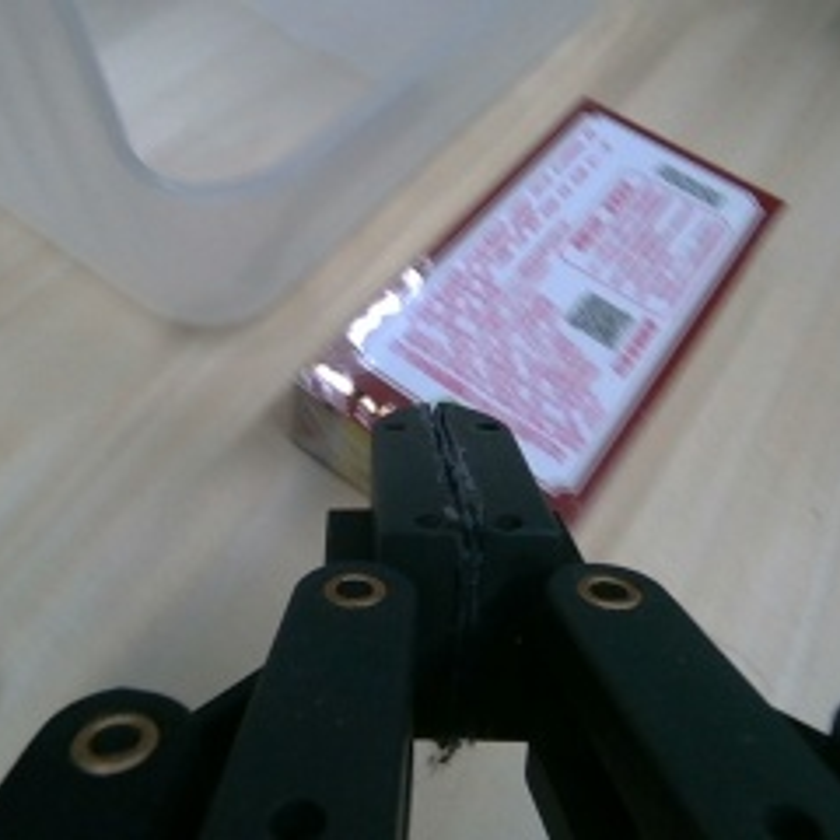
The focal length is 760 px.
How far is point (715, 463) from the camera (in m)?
0.176
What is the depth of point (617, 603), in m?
0.070
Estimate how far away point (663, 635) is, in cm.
6.5
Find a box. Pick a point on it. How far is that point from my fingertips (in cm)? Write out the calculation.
Where the fingertips would meet: pixel (432, 471), depth: about 11.4 cm
Box: pixel (533, 323), depth: about 16.0 cm
Forward = object depth - fingertip depth = 16.0 - 11.4 = 4.6 cm
Right of the fingertips: about 2.5 cm
Down from the fingertips: about -2.8 cm
Total distance = sqrt(forward^2 + right^2 + down^2) = sqrt(4.6^2 + 2.5^2 + (-2.8)^2) = 5.9 cm
